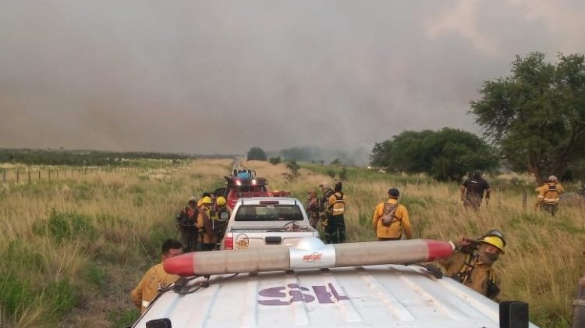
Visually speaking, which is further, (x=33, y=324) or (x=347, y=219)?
(x=347, y=219)

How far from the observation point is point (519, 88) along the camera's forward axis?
2942cm

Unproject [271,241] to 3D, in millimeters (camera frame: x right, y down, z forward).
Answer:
(-300, 1126, 7559)

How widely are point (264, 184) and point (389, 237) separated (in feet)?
26.4

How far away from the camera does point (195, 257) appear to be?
266 centimetres

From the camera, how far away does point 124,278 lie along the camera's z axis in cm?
950

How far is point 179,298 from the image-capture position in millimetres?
2617

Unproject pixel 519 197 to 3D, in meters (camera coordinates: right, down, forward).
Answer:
(9.52, 1.39, 21.91)

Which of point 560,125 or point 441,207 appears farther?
point 560,125

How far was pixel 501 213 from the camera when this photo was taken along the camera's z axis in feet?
40.1

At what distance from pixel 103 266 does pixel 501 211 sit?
359 inches

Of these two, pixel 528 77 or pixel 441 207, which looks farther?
pixel 528 77

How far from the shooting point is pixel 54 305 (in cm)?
664

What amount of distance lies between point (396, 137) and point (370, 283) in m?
73.0

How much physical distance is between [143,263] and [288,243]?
15.0ft

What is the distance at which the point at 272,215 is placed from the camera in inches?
393

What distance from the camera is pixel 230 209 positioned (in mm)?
12523

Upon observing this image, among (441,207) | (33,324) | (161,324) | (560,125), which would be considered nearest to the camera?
(161,324)

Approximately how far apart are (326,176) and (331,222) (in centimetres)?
3251

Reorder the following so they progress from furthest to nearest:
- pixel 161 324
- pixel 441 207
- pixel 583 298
pixel 441 207 > pixel 583 298 > pixel 161 324

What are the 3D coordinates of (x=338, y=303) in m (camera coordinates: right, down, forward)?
(0.20, 0.60, 2.24)

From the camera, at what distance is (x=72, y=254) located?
875 cm

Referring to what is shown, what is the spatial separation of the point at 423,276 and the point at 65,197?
56.2 feet
